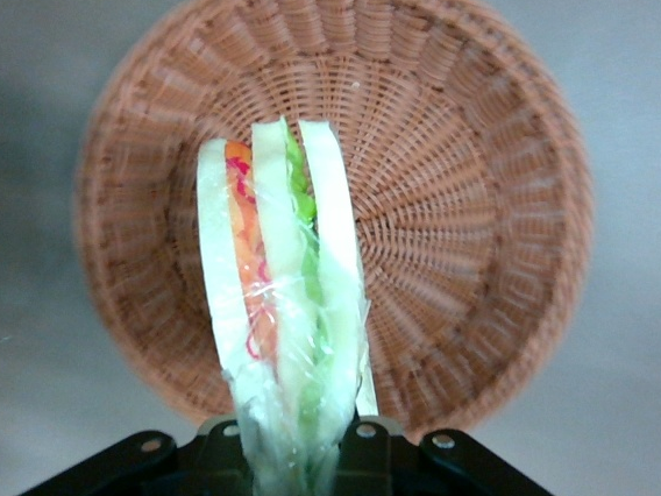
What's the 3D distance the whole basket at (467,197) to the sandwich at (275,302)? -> About 0.199 m, straight-line.
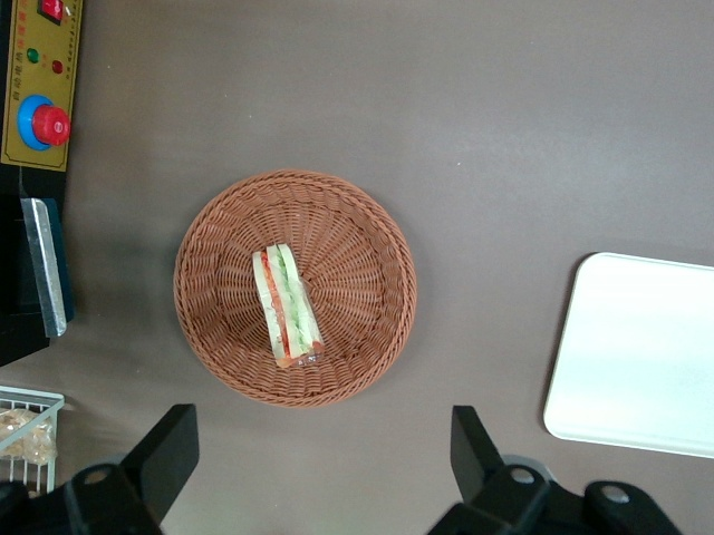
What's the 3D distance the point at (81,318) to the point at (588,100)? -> About 0.717 m, straight-line.
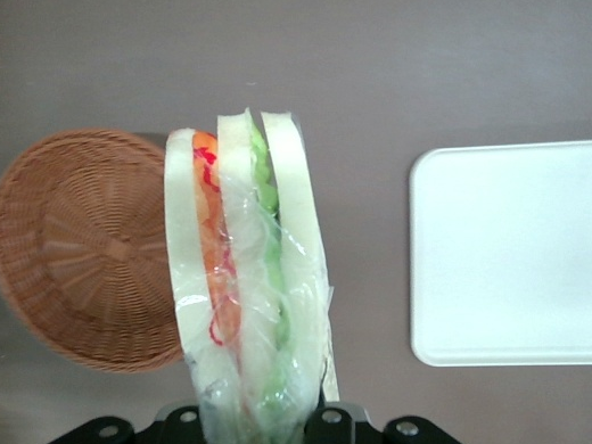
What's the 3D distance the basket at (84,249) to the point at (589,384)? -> About 0.650 m, straight-line.
